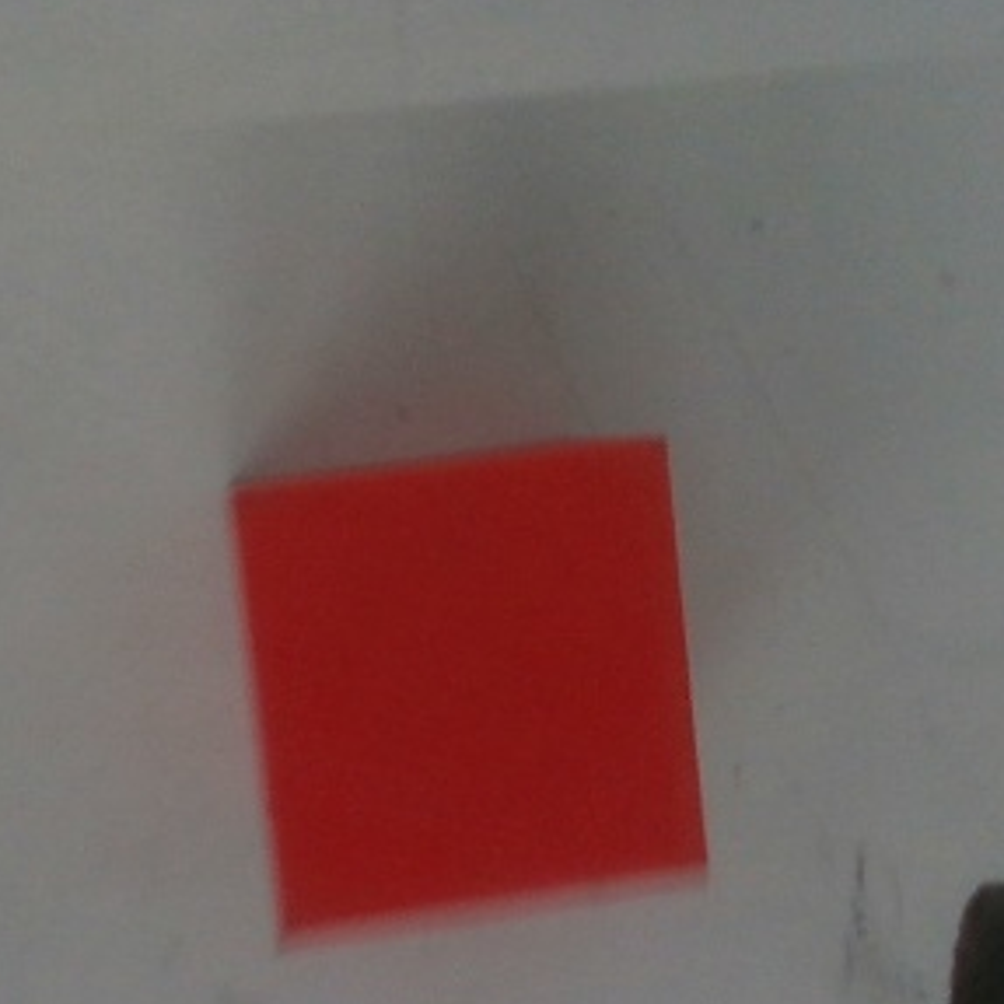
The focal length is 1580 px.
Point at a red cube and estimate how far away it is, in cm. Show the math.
Position in the image: (470, 680)
Endpoints: (446, 460), (498, 902)
Span in the image = sqrt((498 - 446)^2 + (902 - 460)^2) = 445 px
True span: about 5.1 cm
Distance = focal length * true span / span in the image = 1580 * 5.1 / 445 = 18.1 cm
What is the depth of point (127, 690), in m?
0.225
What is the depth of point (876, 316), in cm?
23.6
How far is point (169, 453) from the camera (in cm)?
22.2
